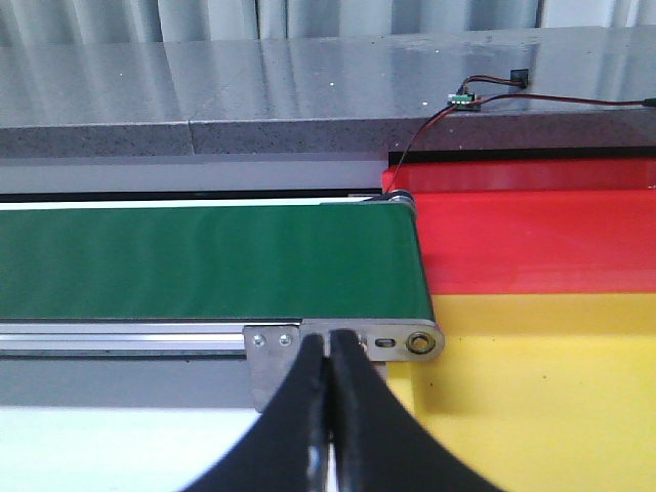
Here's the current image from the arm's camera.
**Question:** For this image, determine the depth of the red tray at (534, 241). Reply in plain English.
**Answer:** The distance from the camera to the red tray at (534, 241) is 48.1 cm.

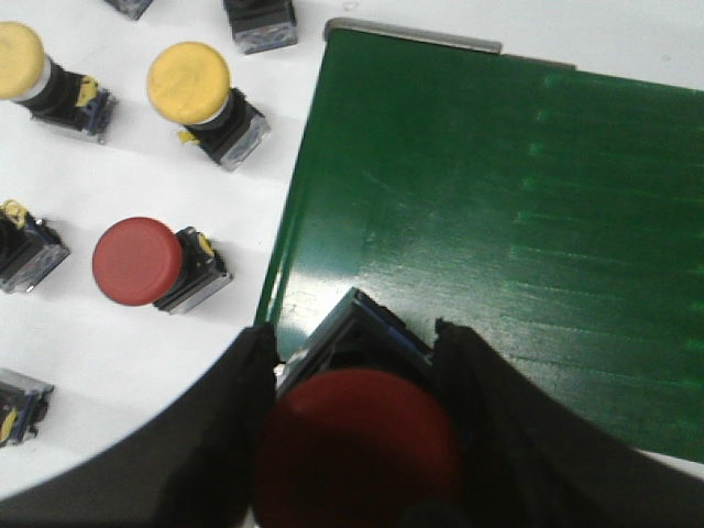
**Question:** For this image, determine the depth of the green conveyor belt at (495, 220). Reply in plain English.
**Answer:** The distance from the camera to the green conveyor belt at (495, 220) is 23.0 cm.

